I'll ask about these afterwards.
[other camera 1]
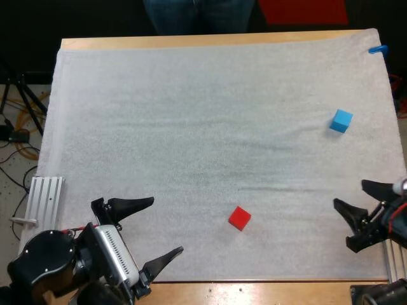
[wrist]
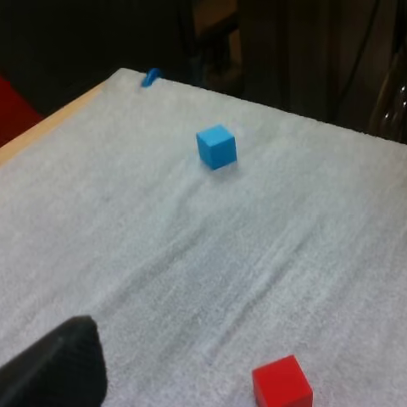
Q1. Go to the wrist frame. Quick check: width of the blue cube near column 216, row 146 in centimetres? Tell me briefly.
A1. Just about 4.6 cm.

